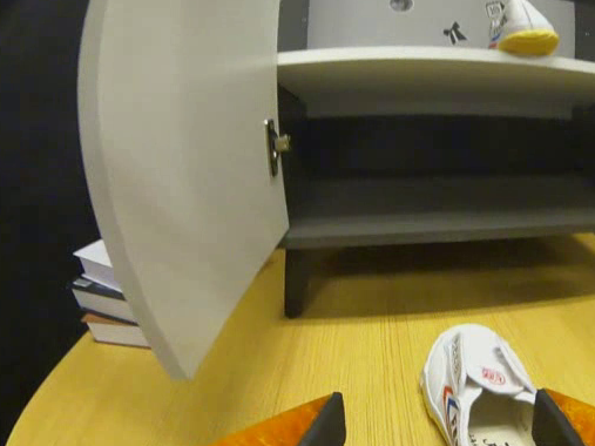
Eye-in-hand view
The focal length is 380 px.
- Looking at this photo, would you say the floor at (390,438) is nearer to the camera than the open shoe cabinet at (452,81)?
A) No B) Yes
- B
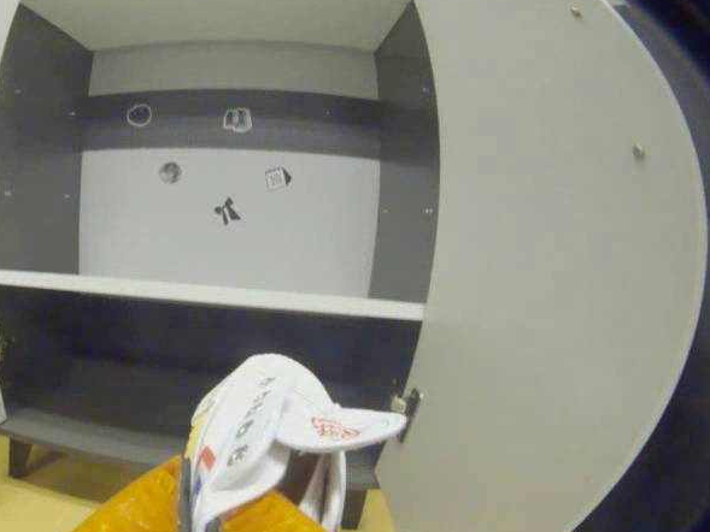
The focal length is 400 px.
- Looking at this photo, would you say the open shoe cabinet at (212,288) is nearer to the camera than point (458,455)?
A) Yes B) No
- B
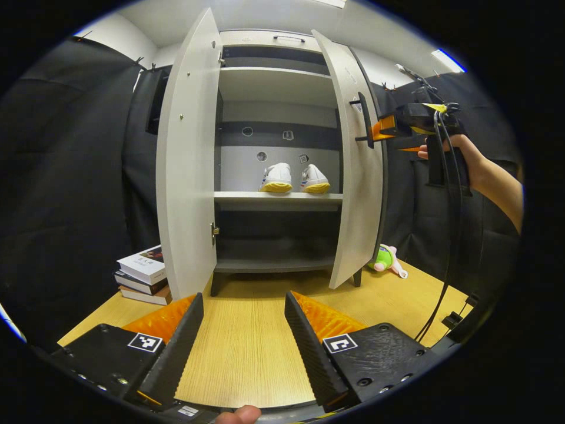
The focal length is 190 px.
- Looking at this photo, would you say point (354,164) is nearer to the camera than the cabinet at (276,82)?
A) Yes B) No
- A
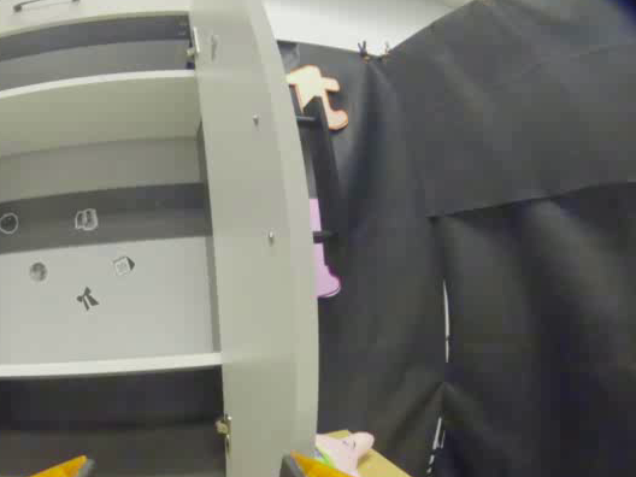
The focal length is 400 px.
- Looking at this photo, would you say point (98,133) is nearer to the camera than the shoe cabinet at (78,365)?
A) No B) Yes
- A
